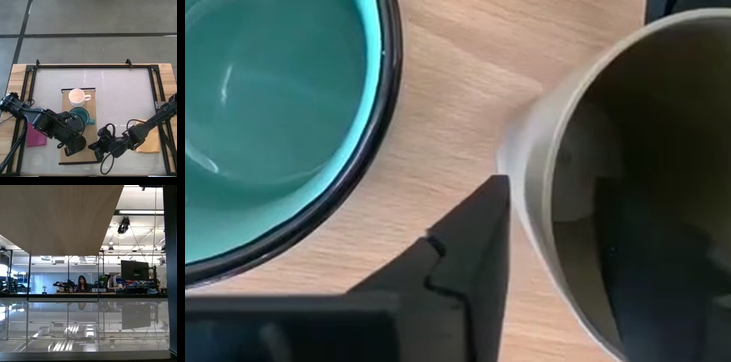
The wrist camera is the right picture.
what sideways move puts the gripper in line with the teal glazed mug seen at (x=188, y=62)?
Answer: 14.0cm to the left.
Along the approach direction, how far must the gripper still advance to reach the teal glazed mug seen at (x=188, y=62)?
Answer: 9.3cm.
